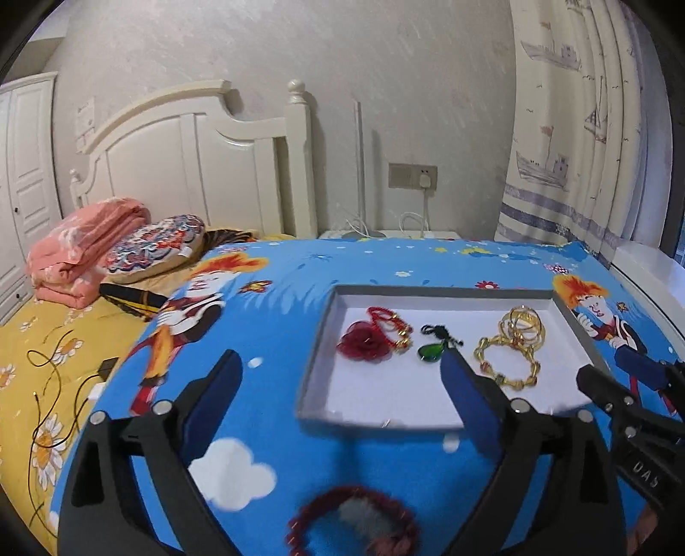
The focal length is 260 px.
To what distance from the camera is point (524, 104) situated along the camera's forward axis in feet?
1.568

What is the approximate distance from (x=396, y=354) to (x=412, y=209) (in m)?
0.777

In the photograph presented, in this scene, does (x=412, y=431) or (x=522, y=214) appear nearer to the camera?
(x=412, y=431)

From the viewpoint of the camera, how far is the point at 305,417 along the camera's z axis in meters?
0.157

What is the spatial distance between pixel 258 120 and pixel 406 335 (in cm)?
85.2

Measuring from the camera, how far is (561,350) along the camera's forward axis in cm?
21.4

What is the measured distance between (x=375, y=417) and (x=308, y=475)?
7.0 cm

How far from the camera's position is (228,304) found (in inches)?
12.80

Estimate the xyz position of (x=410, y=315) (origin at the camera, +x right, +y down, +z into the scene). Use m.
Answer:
(0.078, 0.039, 0.290)

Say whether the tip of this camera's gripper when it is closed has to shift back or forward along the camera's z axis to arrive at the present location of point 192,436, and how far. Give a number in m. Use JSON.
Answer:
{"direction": "back", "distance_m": 0.070}

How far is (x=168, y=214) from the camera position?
3.146 ft

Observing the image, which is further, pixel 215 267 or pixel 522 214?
pixel 522 214

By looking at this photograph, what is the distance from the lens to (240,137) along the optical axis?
78.0 centimetres

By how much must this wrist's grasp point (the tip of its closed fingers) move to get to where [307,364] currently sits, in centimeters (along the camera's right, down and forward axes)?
(-2.6, 3.0, 6.8)

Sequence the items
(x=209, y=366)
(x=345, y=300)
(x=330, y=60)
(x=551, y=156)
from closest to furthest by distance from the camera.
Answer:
(x=209, y=366), (x=345, y=300), (x=551, y=156), (x=330, y=60)

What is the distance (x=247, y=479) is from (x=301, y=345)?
0.147 meters

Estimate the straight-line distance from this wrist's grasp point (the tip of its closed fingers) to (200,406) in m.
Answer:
0.076

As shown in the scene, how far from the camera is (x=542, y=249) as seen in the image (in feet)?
1.461

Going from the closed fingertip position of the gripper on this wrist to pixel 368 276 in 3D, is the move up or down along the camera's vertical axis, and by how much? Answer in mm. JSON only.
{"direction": "up", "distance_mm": 42}

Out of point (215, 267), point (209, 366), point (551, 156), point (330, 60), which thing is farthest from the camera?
point (330, 60)

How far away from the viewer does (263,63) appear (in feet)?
2.201

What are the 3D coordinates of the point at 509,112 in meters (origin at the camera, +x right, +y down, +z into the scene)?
(0.615, -0.620, 0.670)

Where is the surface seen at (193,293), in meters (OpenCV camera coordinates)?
(-0.216, 0.017, 0.343)

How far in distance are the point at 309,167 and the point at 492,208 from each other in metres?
0.701

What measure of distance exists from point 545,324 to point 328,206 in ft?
2.684

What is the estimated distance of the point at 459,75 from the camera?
2.089 feet

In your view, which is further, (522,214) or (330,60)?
(330,60)
